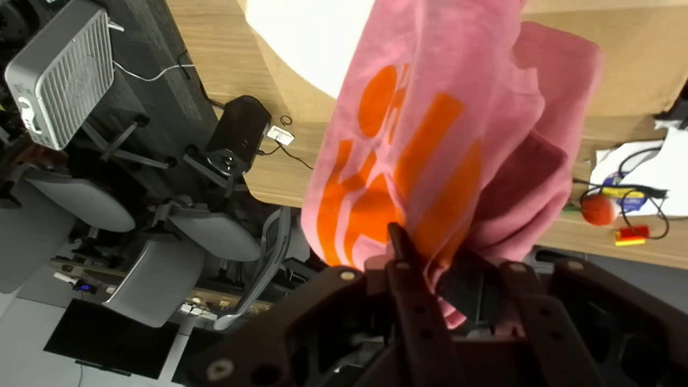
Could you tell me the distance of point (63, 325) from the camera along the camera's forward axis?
3018 mm

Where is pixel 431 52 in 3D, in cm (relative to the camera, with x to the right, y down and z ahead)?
(3.1, -5.2, 14.4)

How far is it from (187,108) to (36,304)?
2491 mm

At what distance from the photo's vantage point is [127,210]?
2.29 metres

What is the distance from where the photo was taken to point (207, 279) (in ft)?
9.05

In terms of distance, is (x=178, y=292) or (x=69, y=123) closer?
(x=69, y=123)

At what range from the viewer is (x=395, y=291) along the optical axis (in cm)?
10.7

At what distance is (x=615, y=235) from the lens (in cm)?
111.0

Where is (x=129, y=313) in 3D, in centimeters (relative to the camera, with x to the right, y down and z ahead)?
(-116.3, 63.5, 212.9)

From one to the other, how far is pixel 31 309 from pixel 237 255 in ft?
7.24

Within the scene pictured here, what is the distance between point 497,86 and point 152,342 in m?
3.61

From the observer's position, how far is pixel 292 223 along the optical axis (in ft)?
6.54

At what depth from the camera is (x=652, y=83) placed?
416mm

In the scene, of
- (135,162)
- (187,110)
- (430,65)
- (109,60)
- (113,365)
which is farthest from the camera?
(113,365)

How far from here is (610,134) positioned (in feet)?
2.73

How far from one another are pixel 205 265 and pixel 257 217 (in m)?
0.53

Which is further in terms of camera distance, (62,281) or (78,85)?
(62,281)

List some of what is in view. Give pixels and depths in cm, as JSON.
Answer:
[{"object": "pink cloth", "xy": [429, 134], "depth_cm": 14.2}]
